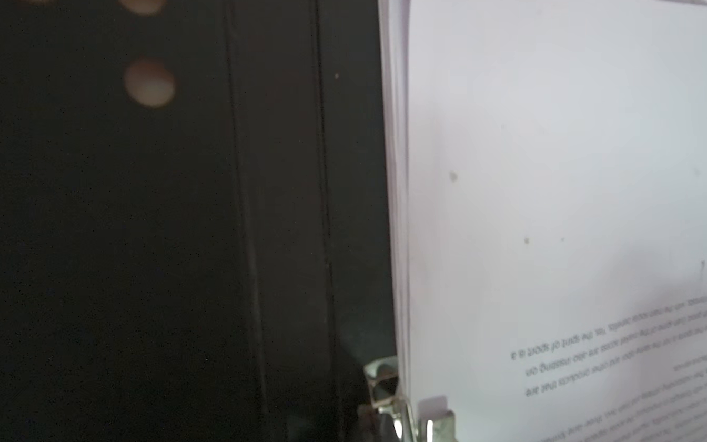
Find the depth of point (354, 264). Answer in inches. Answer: It's 3.4 in away.
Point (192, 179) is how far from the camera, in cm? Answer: Close to 7.4 cm.
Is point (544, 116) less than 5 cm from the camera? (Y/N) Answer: N
